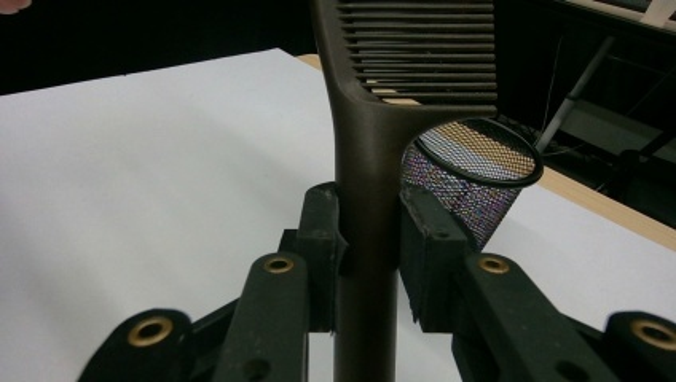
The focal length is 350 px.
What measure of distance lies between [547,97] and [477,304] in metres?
1.885

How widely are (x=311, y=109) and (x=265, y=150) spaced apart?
0.111m

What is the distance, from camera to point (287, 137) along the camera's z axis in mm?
376

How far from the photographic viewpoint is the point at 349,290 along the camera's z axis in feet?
0.308

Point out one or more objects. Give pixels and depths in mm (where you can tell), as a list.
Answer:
- black mesh cup (469, 180)
- dark brown slotted spatula (367, 144): 90 mm

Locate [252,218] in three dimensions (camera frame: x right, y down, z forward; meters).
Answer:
(-0.068, 0.023, 0.278)

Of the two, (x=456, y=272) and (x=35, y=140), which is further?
(x=35, y=140)

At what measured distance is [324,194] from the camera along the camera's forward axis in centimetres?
9.6

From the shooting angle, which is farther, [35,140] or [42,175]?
[35,140]

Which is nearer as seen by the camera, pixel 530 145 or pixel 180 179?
pixel 530 145

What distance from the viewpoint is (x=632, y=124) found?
133.1cm

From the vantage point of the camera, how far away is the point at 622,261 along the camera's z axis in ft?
1.014

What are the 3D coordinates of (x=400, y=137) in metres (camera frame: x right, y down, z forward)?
(0.016, -0.014, 0.090)

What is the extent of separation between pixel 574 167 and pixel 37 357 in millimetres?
2066

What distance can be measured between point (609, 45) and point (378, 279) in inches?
61.38

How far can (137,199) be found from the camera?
27.3 centimetres

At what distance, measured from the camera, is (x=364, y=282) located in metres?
0.093

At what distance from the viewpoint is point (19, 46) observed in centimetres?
63.7
